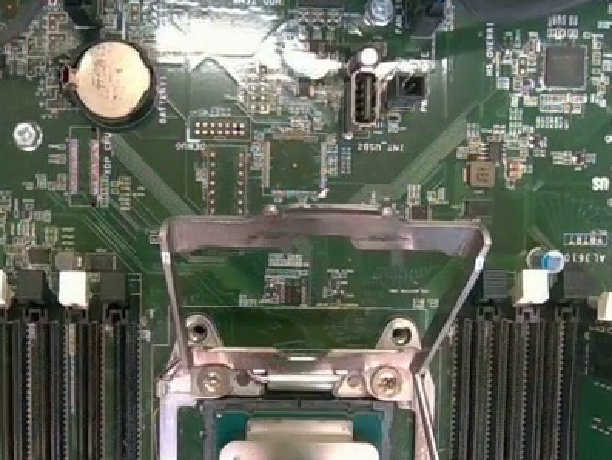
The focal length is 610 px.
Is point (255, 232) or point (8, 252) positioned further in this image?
point (8, 252)

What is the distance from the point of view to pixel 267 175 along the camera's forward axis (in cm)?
16.9

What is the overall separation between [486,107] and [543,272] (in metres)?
0.05

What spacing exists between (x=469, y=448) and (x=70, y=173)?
134 millimetres

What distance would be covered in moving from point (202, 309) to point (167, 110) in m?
0.06

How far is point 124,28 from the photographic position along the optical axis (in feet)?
0.55

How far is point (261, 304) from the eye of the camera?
0.17 m

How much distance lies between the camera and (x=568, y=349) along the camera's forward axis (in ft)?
0.55

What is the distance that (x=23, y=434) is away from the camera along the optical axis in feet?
0.52

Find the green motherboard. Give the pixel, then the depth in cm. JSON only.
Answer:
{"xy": [282, 144], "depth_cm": 17.0}

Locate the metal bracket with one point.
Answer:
(313, 229)

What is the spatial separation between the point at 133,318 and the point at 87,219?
0.03 m

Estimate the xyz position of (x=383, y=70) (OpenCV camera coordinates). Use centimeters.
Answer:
(2.1, -4.3, 17.1)

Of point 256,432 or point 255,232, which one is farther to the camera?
point 256,432

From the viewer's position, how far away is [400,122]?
0.17 meters

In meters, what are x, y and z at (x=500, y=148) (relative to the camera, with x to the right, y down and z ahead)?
(0.053, -0.022, 0.174)

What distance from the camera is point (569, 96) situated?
17.8cm

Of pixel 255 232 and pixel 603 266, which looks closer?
pixel 255 232

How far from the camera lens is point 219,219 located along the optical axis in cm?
11.1
